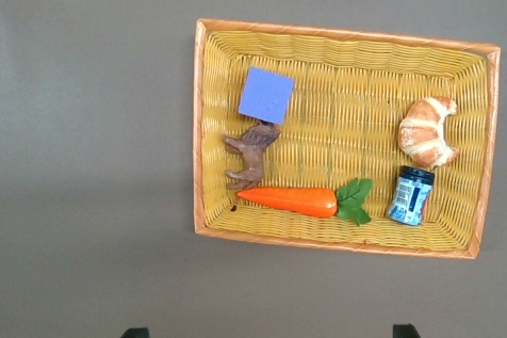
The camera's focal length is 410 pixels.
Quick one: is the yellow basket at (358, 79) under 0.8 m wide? yes
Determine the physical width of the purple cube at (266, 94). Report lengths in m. 0.059 m
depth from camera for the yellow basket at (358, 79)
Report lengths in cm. Its depth is about 58.8 cm.
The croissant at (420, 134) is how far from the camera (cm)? 55.6 cm or so.
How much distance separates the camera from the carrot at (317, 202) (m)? Looks like 0.586 m.
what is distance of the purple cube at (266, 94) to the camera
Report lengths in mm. 531 mm, roughly.
